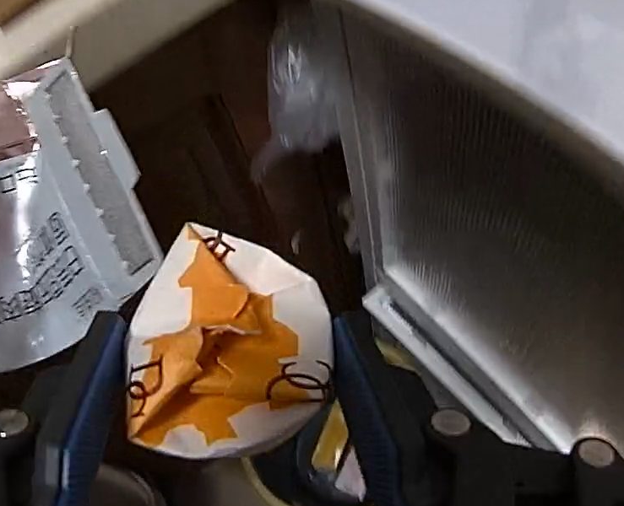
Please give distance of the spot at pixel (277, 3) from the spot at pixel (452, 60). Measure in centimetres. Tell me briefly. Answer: distance from the spot at pixel (277, 3) to the spot at pixel (452, 60) is roughly 15.6 centimetres
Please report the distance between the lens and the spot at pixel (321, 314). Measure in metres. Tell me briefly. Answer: Relative to the camera, the spot at pixel (321, 314) sits at a depth of 0.119 metres.
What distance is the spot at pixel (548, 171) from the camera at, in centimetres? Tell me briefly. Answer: Relative to the camera, the spot at pixel (548, 171) sits at a depth of 19.9 centimetres.
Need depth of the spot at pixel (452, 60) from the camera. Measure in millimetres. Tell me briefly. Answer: The camera sees the spot at pixel (452, 60) at a depth of 154 millimetres.
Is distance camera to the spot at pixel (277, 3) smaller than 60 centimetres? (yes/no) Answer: yes
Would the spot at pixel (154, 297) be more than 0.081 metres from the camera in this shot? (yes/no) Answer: yes
